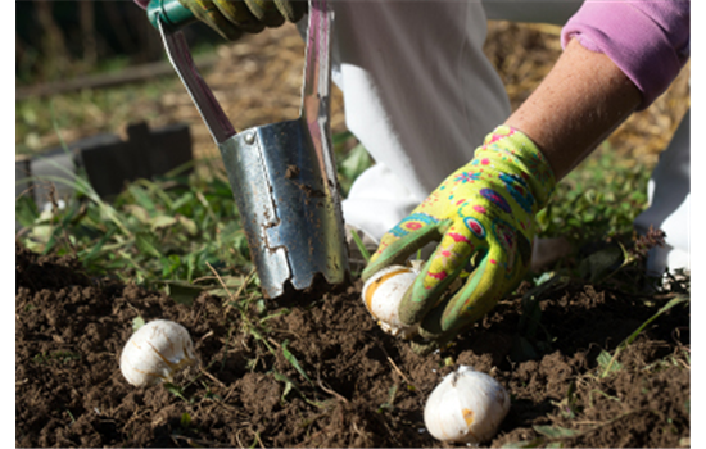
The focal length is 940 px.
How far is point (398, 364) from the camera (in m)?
0.684
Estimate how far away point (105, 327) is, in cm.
74.8
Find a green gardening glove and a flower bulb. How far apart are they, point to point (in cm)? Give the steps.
Green gardening glove: at (471, 236), depth ≈ 66.1 cm
Flower bulb: at (157, 353), depth ≈ 66.4 cm
Offset in the image plane ≈ 23.7 cm
Depth offset = 66.4 - 66.1 = 0.3 cm
Distance = √(offset in the image plane² + depth offset²) = √(23.7² + 0.3²) = 23.7 cm
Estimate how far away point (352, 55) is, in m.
0.826
